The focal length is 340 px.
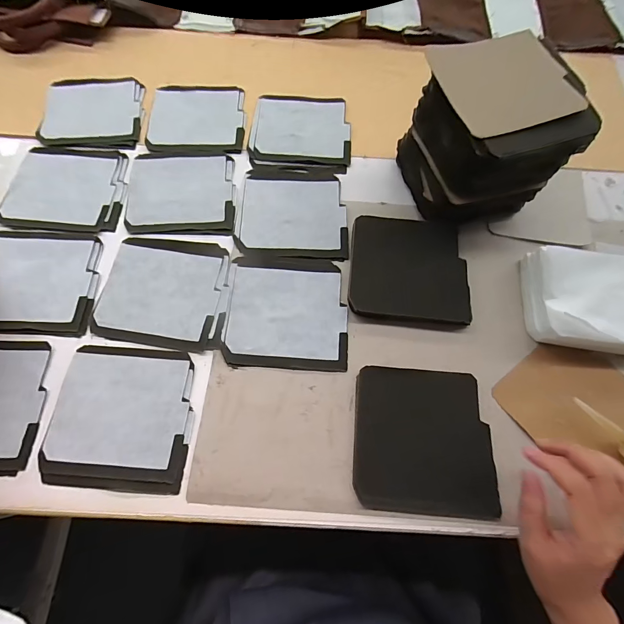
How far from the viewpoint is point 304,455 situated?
34.3cm

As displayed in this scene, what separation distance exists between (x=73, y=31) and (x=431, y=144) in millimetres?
593

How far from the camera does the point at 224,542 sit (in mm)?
459

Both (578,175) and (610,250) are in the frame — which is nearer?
(610,250)

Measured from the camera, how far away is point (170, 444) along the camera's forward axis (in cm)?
34.2

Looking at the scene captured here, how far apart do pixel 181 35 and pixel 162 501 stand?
685mm

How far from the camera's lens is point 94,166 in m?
0.469

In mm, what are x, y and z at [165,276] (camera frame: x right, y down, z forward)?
(-176, -43, 415)

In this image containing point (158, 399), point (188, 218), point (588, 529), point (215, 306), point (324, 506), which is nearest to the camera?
point (588, 529)

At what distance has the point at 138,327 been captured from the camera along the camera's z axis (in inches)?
15.33

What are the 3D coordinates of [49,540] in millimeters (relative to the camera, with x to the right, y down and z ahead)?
(-601, 524, 793)

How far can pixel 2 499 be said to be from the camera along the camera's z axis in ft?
1.046

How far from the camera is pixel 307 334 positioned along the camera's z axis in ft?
1.262

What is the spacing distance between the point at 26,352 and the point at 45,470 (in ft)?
0.412

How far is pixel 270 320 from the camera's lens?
39.2cm

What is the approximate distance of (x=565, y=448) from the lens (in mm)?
285

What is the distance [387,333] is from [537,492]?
195mm

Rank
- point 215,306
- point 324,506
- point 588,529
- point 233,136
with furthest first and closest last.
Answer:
1. point 233,136
2. point 215,306
3. point 324,506
4. point 588,529

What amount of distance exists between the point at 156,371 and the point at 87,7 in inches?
23.74

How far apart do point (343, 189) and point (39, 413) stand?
1.415ft

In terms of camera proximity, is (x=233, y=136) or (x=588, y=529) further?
(x=233, y=136)

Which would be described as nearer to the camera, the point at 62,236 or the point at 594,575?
the point at 594,575

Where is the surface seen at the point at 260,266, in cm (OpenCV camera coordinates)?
(-6.2, -5.5, 41.7)
